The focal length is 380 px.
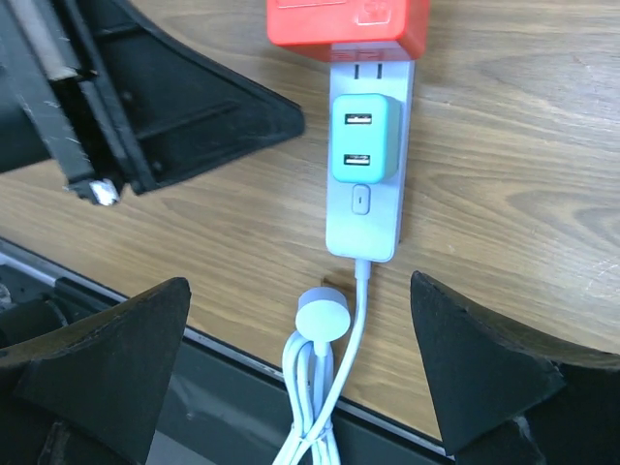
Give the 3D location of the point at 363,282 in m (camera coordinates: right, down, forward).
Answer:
(0.034, 0.031, 0.250)

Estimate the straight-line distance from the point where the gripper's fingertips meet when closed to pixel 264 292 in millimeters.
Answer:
161

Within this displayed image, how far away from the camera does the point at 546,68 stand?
200 mm

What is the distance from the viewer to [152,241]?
1.100ft

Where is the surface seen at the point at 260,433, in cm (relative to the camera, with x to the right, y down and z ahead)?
(-4.7, 18.0, 34.5)

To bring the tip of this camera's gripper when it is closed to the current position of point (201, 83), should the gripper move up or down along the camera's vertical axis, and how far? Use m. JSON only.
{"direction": "up", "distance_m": 0.085}

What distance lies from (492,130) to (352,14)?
0.374 feet

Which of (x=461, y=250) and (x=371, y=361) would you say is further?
(x=371, y=361)

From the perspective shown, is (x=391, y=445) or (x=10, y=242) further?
(x=10, y=242)

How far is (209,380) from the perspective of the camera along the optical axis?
1.155ft

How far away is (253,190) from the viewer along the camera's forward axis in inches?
11.19

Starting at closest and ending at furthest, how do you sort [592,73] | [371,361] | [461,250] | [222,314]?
1. [592,73]
2. [461,250]
3. [371,361]
4. [222,314]

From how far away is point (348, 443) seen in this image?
309mm

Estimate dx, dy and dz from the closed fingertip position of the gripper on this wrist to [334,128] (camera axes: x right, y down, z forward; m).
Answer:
(0.016, -0.068, 0.027)

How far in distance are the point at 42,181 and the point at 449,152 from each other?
1.227ft

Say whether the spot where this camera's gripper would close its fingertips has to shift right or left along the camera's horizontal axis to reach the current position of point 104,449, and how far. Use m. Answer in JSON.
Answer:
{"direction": "left", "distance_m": 0.044}

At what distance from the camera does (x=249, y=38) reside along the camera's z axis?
0.255m

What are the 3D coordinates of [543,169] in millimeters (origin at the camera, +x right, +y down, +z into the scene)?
(130, -37, 212)

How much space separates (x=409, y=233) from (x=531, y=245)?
0.234 feet

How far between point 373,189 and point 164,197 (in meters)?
0.187

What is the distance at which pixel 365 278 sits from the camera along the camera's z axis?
24.9 cm

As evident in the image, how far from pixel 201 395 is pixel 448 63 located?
0.343 m

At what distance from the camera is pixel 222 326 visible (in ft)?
1.088

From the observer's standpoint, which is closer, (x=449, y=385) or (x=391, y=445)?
(x=449, y=385)

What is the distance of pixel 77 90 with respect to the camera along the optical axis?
141 millimetres

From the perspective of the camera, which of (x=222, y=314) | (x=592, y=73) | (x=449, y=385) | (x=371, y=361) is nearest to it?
(x=449, y=385)
